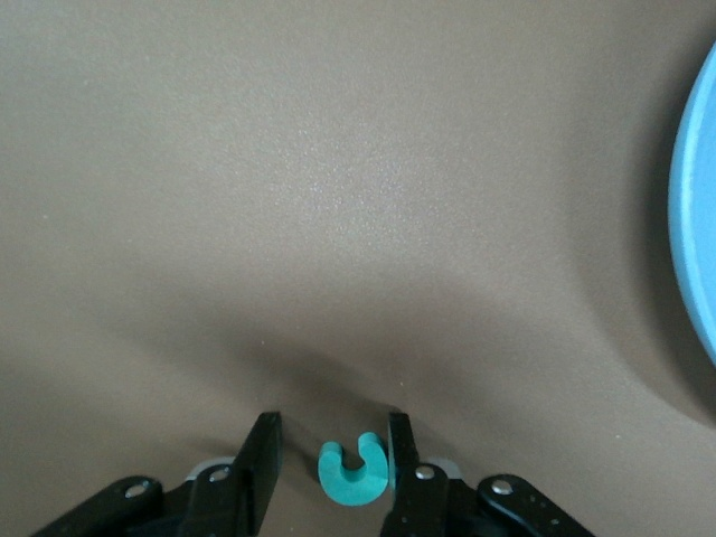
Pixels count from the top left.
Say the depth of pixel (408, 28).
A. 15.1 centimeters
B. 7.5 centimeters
A
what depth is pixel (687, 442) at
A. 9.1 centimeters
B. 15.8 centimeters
B
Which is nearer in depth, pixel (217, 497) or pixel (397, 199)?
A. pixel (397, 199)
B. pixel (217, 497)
B
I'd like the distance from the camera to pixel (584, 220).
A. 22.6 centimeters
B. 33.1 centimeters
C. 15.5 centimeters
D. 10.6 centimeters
C
